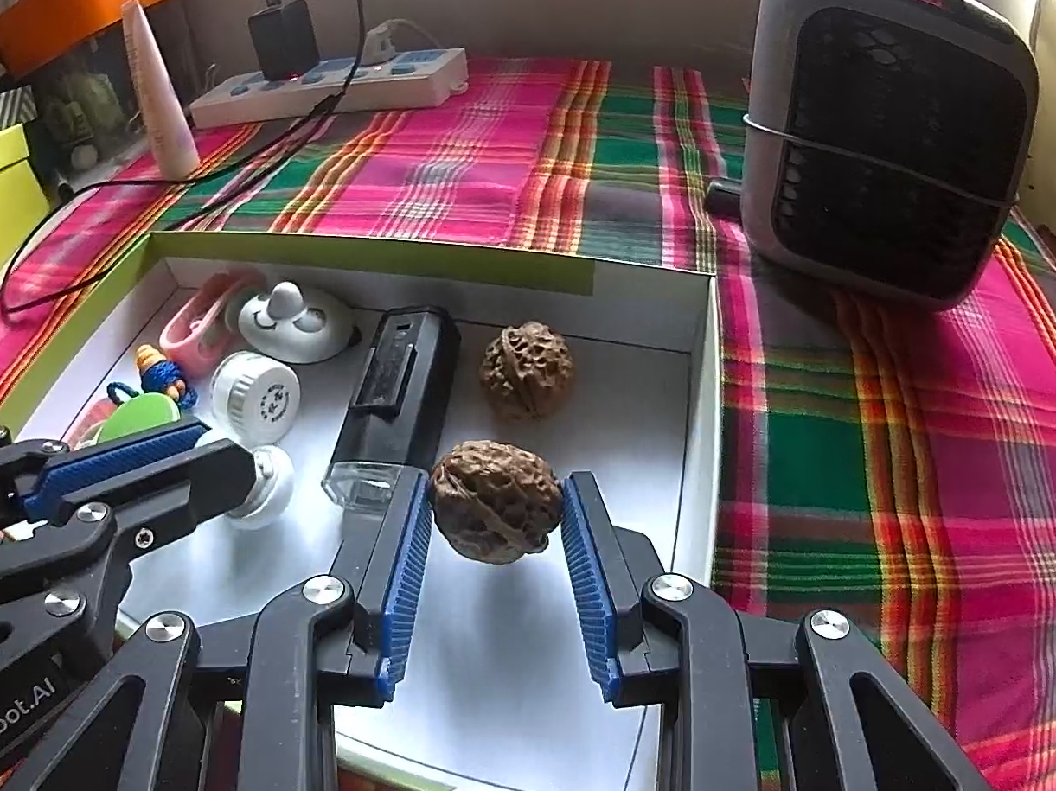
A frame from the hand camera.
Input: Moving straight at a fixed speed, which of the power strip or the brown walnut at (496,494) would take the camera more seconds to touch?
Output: the power strip
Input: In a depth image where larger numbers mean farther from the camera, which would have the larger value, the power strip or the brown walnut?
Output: the power strip
